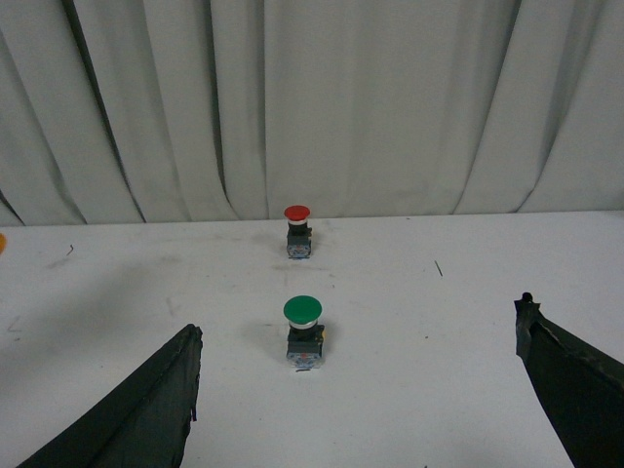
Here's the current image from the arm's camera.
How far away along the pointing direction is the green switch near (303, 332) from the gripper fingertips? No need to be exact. 21 centimeters
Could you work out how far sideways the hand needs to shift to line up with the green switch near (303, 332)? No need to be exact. left 2 centimeters
